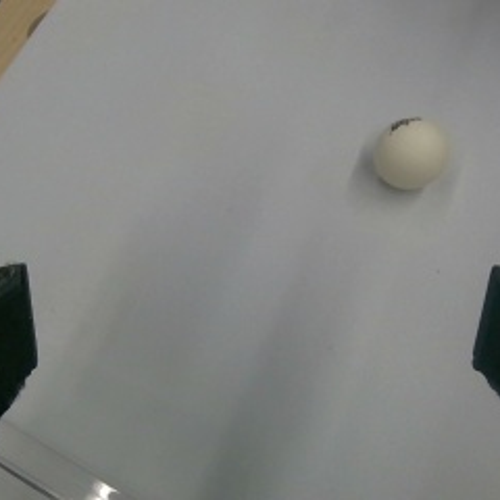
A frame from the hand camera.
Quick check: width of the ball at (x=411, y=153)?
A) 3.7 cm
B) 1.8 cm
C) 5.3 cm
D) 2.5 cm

A)

